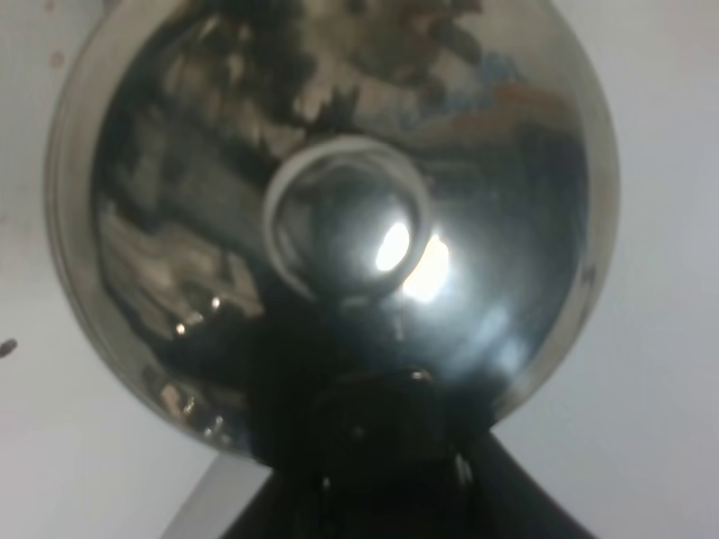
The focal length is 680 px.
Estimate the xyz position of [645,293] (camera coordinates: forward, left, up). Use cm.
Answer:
(37.9, -15.6, -1.2)

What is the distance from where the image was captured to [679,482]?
424 millimetres

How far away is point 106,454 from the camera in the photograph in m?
0.350

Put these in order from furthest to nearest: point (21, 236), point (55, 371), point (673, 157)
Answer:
point (673, 157) → point (55, 371) → point (21, 236)

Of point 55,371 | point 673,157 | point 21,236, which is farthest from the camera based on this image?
point 673,157

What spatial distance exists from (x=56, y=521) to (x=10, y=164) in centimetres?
23.3

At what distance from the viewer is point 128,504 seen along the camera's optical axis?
40.8 centimetres

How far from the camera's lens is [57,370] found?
278mm

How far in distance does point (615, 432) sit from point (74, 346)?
0.308 metres

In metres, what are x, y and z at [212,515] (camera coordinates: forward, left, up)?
(0.527, 0.114, -0.187)

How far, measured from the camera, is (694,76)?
34.9cm

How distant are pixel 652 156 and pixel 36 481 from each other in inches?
13.52

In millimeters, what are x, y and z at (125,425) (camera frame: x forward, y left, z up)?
(344, 118, -77)

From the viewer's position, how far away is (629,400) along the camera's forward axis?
0.406 m

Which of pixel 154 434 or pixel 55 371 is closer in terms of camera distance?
pixel 55 371

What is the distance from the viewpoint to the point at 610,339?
39.8 cm

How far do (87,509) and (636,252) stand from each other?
0.330 m

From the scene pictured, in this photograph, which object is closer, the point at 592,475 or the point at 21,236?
the point at 21,236

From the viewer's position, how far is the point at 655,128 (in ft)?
1.181

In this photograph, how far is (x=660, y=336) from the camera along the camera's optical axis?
0.387 meters

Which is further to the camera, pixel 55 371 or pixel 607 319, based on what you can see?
pixel 607 319

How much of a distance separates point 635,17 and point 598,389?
20.7cm

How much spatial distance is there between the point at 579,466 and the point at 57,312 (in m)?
0.319
